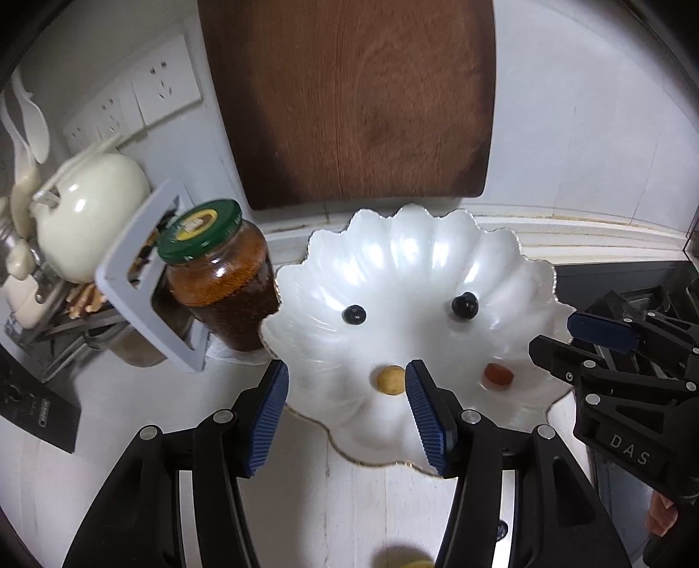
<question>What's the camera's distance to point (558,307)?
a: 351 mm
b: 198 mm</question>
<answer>b</answer>
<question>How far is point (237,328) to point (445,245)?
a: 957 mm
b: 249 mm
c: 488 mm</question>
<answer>b</answer>
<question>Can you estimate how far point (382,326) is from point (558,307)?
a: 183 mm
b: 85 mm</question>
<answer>a</answer>
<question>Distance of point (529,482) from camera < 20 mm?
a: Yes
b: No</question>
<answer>b</answer>
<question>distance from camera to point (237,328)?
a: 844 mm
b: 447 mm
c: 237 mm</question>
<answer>c</answer>
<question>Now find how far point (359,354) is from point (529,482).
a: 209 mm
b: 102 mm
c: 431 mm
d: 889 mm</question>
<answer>a</answer>
